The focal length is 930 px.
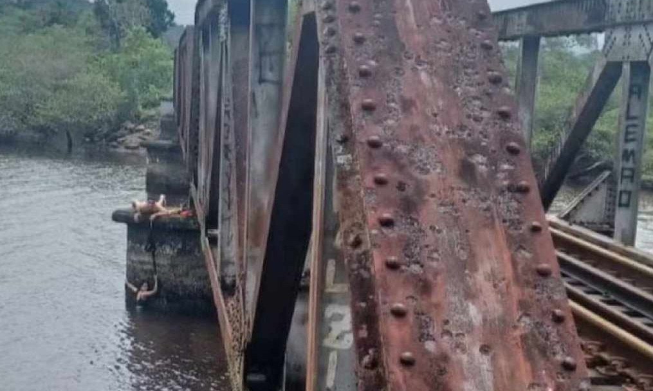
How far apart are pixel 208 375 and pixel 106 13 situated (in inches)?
2585

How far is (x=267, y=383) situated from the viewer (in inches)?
192

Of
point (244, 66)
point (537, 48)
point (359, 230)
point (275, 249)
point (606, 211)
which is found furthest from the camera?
point (606, 211)

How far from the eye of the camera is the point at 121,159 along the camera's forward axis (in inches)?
1647

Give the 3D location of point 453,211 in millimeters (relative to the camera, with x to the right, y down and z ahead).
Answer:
(242, 31, 1778)

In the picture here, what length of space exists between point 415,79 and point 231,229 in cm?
494

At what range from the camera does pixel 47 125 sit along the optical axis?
1883 inches

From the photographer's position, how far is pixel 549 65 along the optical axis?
157 ft

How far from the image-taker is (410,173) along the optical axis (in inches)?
70.9

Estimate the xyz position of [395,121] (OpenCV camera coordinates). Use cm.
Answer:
(14, -15, 186)

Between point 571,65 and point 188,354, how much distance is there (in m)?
41.4

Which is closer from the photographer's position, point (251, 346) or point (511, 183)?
point (511, 183)

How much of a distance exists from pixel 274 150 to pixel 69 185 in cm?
2721

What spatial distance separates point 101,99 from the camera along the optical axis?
49273 millimetres

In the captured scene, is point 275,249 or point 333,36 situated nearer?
point 333,36

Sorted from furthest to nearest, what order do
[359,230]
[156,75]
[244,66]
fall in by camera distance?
[156,75], [244,66], [359,230]

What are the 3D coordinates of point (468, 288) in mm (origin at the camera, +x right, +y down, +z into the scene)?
(257, 168, 1687)

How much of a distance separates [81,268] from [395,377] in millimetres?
18197

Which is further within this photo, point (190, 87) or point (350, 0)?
point (190, 87)

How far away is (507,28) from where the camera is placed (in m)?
7.26

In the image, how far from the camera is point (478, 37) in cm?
206

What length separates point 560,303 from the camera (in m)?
1.73

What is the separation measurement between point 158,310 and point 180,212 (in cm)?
174
